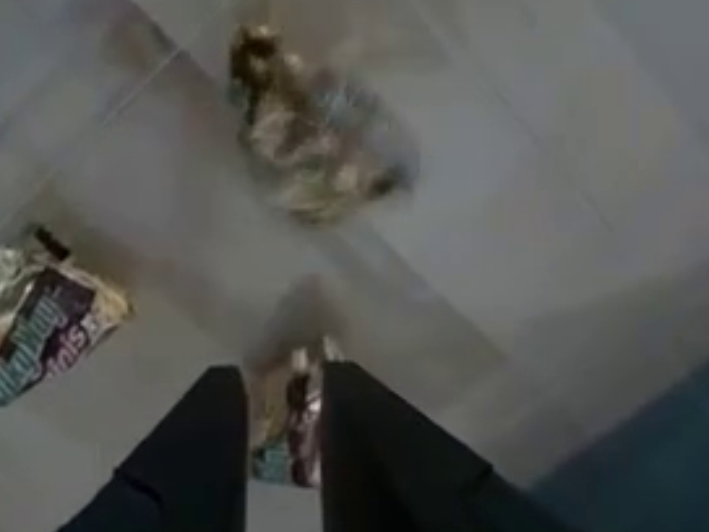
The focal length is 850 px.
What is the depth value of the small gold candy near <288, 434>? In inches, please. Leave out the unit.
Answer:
7.9
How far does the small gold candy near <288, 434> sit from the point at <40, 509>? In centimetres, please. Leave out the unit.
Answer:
7.4
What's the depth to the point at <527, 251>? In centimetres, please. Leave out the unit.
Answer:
20.2
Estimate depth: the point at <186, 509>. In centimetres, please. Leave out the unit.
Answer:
6.6
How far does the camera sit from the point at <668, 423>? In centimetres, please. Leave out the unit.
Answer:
22.9
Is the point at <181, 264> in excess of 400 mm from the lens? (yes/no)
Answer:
no
